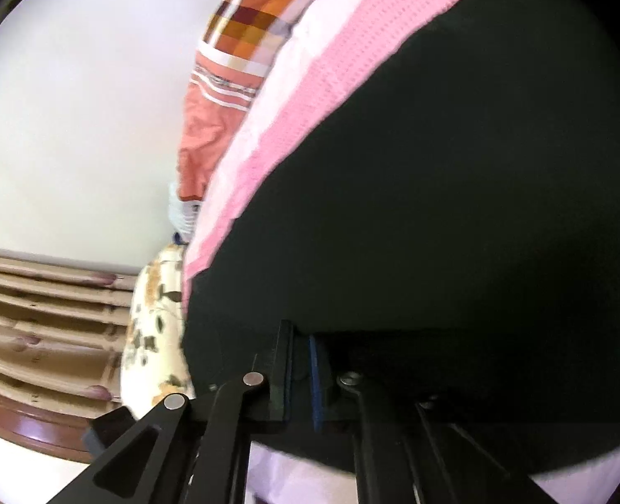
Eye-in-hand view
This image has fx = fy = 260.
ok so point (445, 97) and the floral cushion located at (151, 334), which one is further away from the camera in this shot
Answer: the floral cushion located at (151, 334)
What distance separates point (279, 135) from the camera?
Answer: roughly 25.6 cm
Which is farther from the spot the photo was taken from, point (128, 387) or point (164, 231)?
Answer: point (164, 231)
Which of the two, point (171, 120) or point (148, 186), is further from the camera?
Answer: point (148, 186)
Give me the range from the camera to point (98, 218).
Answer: roughly 70.2 cm
